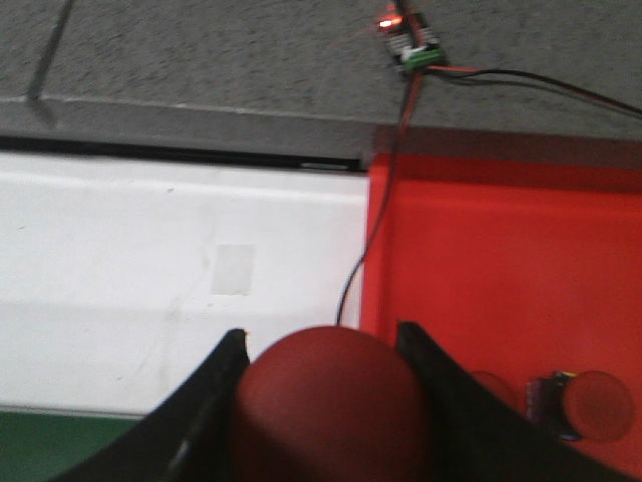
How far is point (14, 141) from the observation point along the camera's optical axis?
430mm

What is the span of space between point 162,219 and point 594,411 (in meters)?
0.327

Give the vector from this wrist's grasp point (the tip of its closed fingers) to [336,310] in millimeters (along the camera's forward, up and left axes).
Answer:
(258, -30, -11)

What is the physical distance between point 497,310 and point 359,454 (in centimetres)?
31.8

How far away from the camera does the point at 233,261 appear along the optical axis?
15.39 inches

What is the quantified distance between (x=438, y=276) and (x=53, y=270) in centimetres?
30.0

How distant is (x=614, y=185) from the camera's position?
388 mm

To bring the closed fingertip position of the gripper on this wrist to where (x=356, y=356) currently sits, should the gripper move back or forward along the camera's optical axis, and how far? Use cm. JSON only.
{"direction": "back", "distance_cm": 2.8}

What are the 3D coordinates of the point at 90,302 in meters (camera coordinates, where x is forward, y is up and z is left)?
(0.380, -0.056, 0.173)

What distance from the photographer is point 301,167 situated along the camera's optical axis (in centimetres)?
42.3

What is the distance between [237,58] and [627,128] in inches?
10.28

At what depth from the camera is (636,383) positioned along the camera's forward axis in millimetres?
350

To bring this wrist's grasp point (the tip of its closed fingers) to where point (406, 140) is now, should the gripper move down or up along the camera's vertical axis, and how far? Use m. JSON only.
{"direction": "up", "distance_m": 0.093}

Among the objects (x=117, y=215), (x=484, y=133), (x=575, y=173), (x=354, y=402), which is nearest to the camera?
(x=354, y=402)

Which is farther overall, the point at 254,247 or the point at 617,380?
the point at 254,247

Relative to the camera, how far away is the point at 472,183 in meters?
0.404

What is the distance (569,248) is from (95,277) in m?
0.369

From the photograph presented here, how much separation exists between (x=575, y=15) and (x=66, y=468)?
0.437 m

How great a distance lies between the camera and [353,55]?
13.49 inches

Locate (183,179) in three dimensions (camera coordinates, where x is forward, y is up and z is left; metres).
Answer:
(0.416, 0.042, 0.113)

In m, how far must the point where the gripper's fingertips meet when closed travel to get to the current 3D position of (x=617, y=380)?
0.239

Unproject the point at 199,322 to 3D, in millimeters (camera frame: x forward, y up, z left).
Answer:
(374, -70, 90)

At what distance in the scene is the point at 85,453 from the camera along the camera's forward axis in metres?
0.277

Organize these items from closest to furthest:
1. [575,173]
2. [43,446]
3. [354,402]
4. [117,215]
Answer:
[354,402]
[43,446]
[575,173]
[117,215]

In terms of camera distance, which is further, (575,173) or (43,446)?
(575,173)

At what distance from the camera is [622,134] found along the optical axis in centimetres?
32.0
